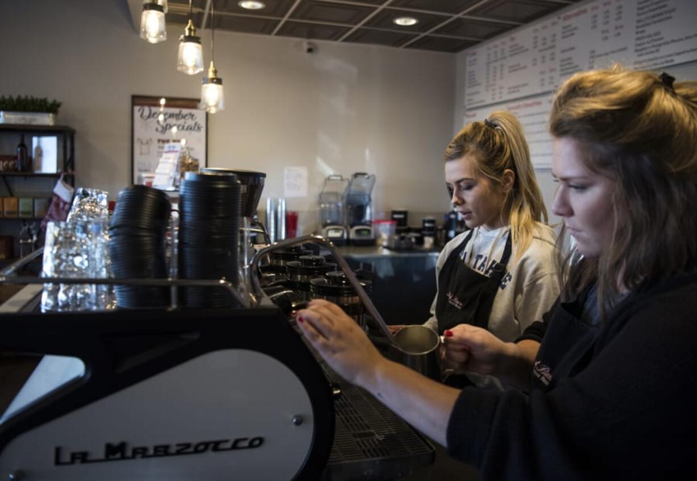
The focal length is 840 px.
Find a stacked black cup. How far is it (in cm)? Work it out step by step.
Position in the image: (209, 236)
Opposite edges: (207, 306), (210, 173)
Size in the image = sqrt((210 - 207)^2 + (306 - 173)^2) = 133 px
Physical size: about 21.7 cm
Distance from the camera = focal length * physical size / size in the image = 840 * 21.7 / 133 = 137.1 cm
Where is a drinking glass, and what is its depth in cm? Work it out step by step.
Position in the image: (74, 262)
Opposite edges: (67, 310), (81, 222)
Size in the image = sqrt((81 - 67)^2 + (310 - 222)^2) = 89 px
Physical size: about 15.0 cm
Distance from the camera = focal length * physical size / size in the image = 840 * 15.0 / 89 = 141.6 cm
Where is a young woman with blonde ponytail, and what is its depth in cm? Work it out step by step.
Position in the image: (495, 238)
Opposite edges: (490, 382), (497, 111)
Size in the image = sqrt((497 - 490)^2 + (382 - 111)^2) = 271 px
Physical size: about 73.9 cm
Distance from the camera = focal length * physical size / size in the image = 840 * 73.9 / 271 = 229.1 cm
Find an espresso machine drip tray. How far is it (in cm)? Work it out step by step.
Position in the image: (370, 437)
Opposite edges: (318, 360), (410, 473)
Size in the image = sqrt((410 - 318)^2 + (473 - 360)^2) = 146 px
Physical size: about 25.8 cm
Distance from the camera = focal length * physical size / size in the image = 840 * 25.8 / 146 = 148.4 cm
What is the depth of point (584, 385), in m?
1.265
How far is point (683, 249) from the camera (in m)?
1.303
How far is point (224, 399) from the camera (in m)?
1.301
